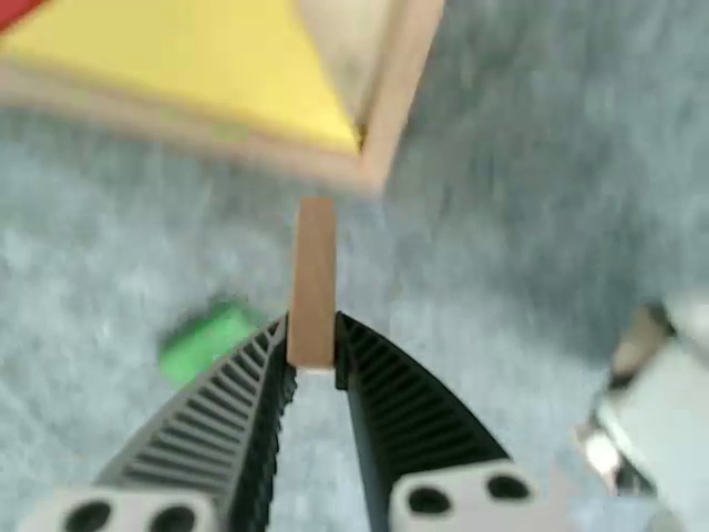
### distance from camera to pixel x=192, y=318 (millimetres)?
179 mm

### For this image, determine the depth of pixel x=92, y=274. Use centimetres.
16.5 cm

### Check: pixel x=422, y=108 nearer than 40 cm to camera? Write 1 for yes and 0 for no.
1

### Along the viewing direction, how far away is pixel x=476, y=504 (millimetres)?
70 mm

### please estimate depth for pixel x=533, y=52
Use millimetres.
153 mm

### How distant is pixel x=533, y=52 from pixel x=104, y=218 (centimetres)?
14.2 cm

